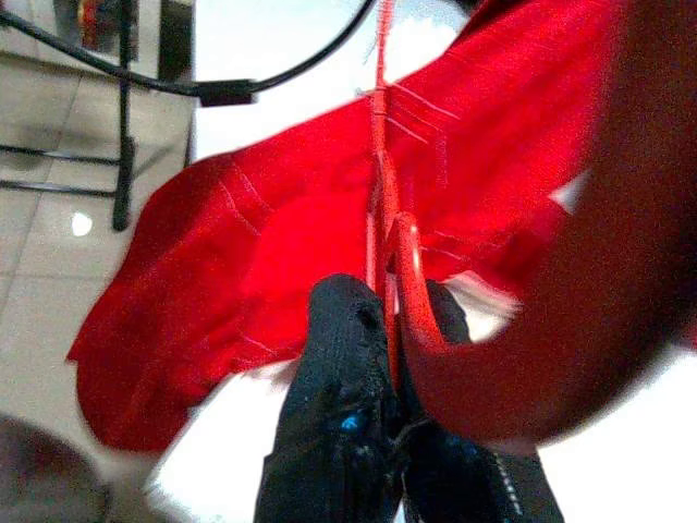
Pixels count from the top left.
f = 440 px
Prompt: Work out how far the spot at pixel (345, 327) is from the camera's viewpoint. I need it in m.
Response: Its depth is about 0.072 m.

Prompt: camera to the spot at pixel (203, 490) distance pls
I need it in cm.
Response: Estimated at 19.4 cm.

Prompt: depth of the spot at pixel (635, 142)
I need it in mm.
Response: Estimated at 56 mm.

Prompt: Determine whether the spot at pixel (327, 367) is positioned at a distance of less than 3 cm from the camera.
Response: No.

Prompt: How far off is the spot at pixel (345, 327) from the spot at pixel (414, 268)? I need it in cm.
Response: Best guess: 1.5 cm.

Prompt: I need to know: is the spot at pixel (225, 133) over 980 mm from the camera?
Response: No.

